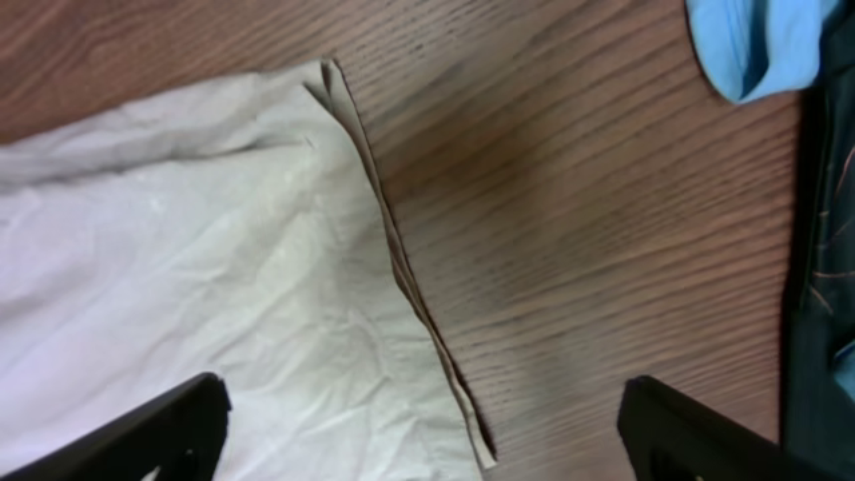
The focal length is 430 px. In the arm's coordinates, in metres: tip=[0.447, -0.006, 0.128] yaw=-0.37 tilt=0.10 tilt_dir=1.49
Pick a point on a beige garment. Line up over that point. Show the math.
Beige garment: at (194, 251)
Spot straight below the gripper: (432, 221)
Error right in the picture ≈ -0.129 m
Error up in the picture ≈ -0.020 m
Picture right, in the arm's axes = (cos(yaw), sin(yaw)) = (cos(-0.37), sin(-0.37)) = (0.932, -0.362)
Picture up, in the arm's axes = (-sin(yaw), cos(yaw)) = (0.362, 0.932)
Move = error right * picture right + error up * picture up = -0.129 * (0.932, -0.362) + (-0.020) * (0.362, 0.932) = (-0.127, 0.028) m
Goal = tip + move = (0.447, -0.006) + (-0.127, 0.028) = (0.320, 0.022) m
Distance to move = sqrt((-0.127)^2 + 0.028^2) = 0.130 m
Already lined up (within 0.02 m)? 0.130 >= 0.02, so no
